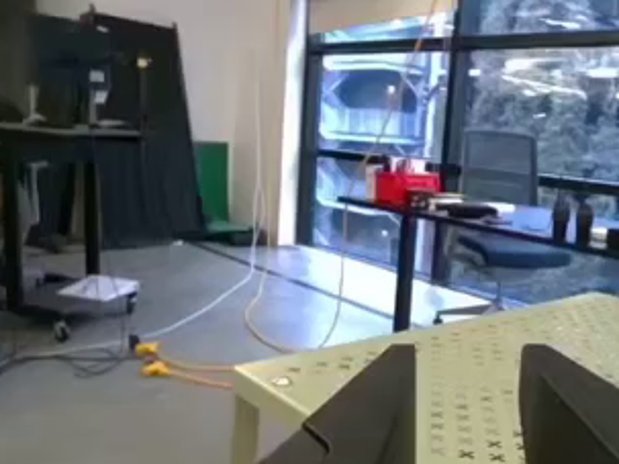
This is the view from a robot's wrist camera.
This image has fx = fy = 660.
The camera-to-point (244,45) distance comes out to 5.19 m.
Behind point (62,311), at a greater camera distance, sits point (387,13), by 1.23 m.
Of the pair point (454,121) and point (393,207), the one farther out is point (454,121).
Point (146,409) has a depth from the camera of 2.52 m.
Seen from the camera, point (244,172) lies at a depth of 5.33 m.
